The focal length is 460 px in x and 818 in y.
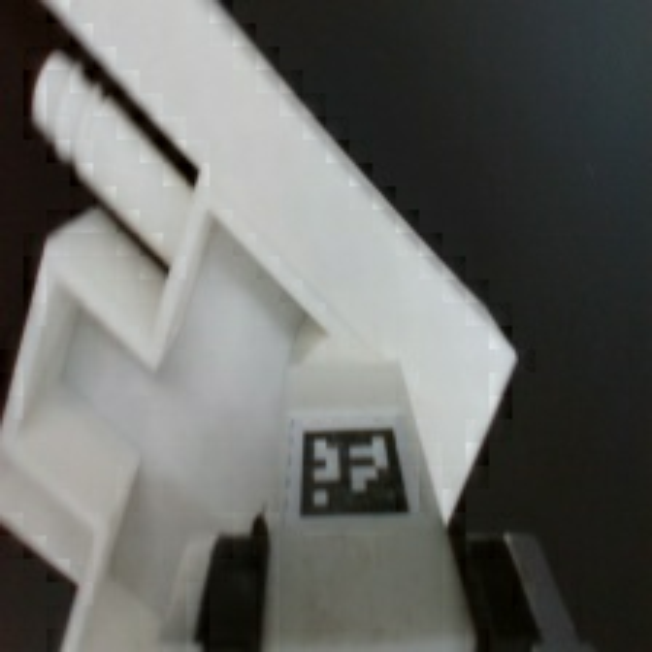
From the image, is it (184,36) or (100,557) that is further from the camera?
(100,557)

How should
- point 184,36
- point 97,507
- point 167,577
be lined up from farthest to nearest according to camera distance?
point 167,577
point 97,507
point 184,36

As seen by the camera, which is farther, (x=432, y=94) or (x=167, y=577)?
(x=167, y=577)

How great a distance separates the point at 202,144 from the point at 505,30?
0.095 m

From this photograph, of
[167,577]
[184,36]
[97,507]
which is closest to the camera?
[184,36]

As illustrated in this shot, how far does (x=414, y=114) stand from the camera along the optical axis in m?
0.149

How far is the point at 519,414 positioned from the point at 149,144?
0.135 metres

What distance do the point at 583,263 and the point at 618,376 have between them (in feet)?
0.093

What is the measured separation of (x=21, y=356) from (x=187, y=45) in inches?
2.80

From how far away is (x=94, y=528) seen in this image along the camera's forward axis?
14.1cm

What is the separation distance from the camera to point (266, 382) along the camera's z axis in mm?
161

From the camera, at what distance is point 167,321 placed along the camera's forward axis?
0.132 meters

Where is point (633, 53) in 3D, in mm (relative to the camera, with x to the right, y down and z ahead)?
(97, -48, 147)

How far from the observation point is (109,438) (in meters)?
0.160

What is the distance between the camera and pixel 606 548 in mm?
176

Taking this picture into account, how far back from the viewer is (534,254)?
157 mm

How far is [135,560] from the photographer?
172 mm

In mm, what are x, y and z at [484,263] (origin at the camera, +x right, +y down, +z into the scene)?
(53, -11, 157)

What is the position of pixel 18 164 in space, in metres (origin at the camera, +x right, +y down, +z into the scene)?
(-0.101, -0.028, 0.149)

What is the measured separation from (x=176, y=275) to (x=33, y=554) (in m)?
0.100

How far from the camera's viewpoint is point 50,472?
0.138 meters

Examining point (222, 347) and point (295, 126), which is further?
point (222, 347)

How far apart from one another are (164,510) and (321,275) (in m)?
0.085
